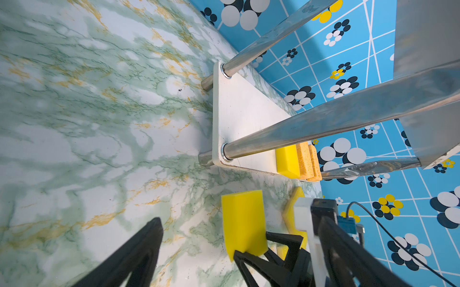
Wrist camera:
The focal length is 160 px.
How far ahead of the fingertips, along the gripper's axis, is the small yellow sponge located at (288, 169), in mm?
224mm

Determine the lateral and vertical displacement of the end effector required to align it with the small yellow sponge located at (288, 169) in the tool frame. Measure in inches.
4.4in right, 5.6in down

